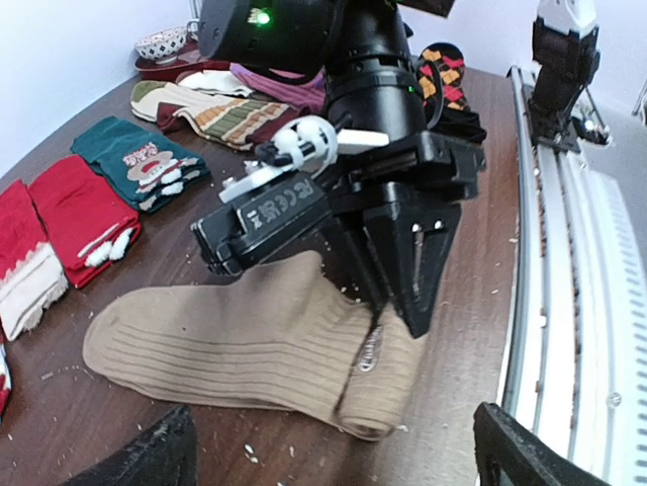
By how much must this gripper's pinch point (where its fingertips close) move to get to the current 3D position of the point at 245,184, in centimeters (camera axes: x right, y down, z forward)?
(-3.2, -7.6, 2.4)

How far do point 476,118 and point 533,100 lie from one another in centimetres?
13.6

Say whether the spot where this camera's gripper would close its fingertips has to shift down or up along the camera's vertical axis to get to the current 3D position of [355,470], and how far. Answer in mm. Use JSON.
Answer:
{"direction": "down", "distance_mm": 63}

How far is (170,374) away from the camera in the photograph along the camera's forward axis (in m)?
0.185

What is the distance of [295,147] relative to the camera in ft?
0.398

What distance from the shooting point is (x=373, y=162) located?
0.157 m

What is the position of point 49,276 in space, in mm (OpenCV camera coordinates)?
(-242, 21, 220)

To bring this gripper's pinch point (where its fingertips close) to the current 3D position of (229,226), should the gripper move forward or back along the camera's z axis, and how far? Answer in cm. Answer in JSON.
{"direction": "forward", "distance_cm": 2.4}

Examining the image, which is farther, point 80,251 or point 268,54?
point 80,251

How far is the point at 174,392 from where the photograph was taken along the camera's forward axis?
7.12 inches

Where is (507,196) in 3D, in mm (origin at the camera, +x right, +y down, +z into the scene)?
(164, -52, 287)

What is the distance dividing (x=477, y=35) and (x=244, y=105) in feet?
1.547

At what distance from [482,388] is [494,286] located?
7.9 cm

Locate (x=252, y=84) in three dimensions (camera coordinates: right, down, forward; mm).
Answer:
(-109, -227, 413)

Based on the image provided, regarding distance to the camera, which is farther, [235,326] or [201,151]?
[201,151]

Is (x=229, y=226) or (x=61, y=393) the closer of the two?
(x=229, y=226)

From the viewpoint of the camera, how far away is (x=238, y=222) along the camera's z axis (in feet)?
0.385

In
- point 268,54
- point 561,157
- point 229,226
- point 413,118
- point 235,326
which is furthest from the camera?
point 561,157

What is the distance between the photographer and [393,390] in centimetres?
16.0

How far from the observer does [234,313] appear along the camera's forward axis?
201 millimetres

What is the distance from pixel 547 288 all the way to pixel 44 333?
39.9cm

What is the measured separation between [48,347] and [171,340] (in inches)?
4.70

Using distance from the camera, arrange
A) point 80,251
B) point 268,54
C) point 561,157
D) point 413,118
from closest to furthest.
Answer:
point 268,54
point 413,118
point 80,251
point 561,157

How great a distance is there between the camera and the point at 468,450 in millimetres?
157

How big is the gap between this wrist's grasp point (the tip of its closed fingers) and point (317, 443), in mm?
88

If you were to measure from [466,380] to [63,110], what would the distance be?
730 millimetres

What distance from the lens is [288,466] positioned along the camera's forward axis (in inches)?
6.17
